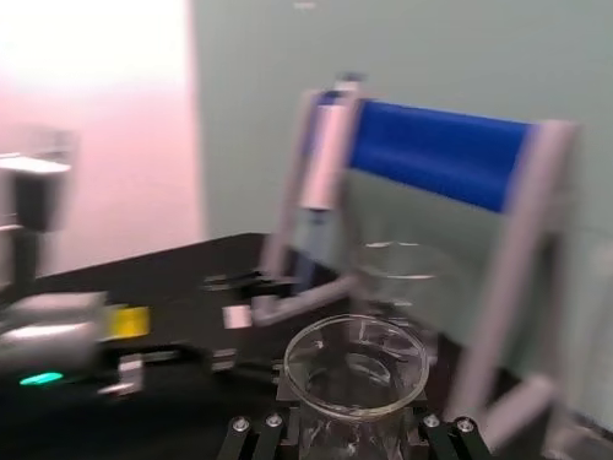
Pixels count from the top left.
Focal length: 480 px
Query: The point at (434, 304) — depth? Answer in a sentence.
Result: The estimated depth of the point at (434, 304) from the camera is 19.0 in.
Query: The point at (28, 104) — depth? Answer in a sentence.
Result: The estimated depth of the point at (28, 104) from the camera is 34.9 in.
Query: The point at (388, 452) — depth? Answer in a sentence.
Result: The estimated depth of the point at (388, 452) from the camera is 5.5 in.
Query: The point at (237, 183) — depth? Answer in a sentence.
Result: The estimated depth of the point at (237, 183) from the camera is 37.7 in.
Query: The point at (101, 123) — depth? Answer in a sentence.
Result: The estimated depth of the point at (101, 123) from the camera is 37.8 in.
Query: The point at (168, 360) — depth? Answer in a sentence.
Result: The estimated depth of the point at (168, 360) from the camera is 13.4 in.
